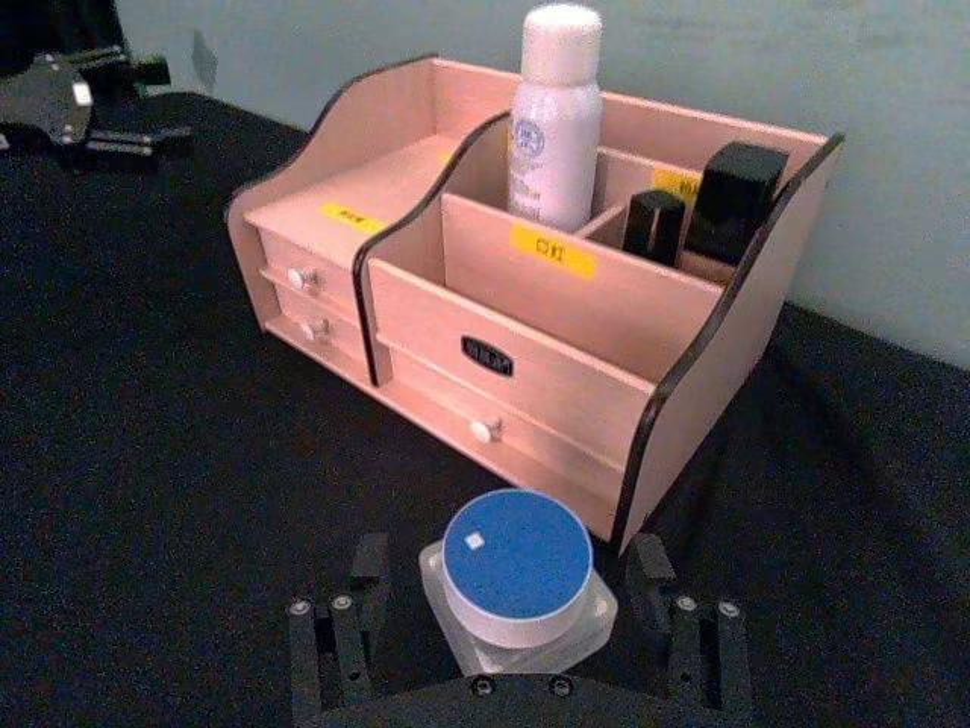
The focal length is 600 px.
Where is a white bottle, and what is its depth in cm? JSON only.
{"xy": [556, 106], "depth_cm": 27.3}
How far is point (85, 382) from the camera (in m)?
0.369
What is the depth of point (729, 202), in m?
0.247
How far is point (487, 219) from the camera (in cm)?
31.1
